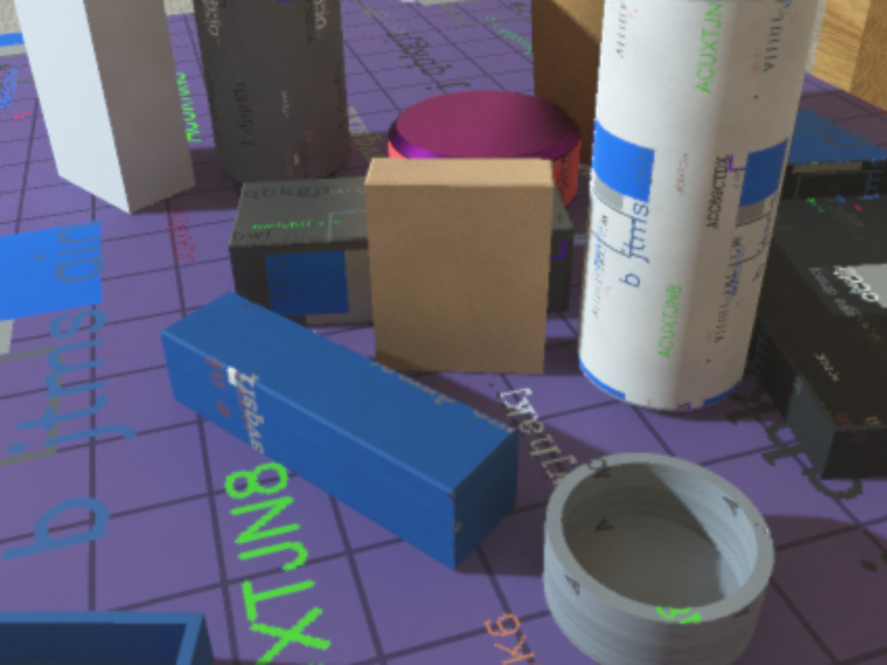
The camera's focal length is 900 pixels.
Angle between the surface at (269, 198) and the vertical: 90 deg
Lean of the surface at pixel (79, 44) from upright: 0 deg
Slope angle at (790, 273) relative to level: 0 deg
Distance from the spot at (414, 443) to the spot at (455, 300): 0.07m
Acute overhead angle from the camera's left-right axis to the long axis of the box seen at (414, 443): 37 deg
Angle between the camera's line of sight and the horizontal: 36 deg
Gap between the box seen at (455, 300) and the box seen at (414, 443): 0.02m
